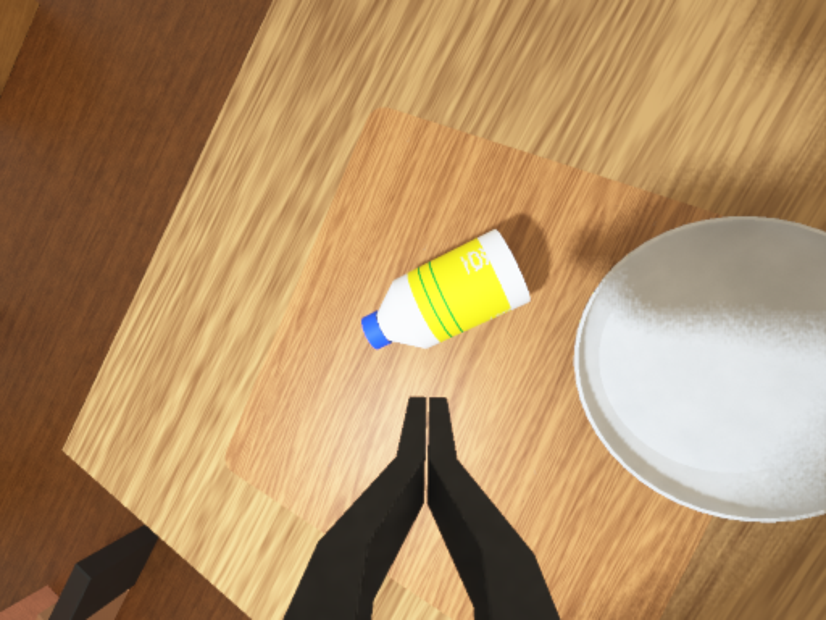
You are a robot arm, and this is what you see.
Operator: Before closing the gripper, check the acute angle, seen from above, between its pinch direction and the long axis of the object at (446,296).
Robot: Approx. 26 degrees
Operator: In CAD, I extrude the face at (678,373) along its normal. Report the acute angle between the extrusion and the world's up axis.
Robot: Approx. 0 degrees
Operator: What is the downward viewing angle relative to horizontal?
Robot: Approx. 76 degrees
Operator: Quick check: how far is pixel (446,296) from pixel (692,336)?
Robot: Approx. 19.1cm
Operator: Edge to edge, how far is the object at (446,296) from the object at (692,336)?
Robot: Approx. 4.0cm
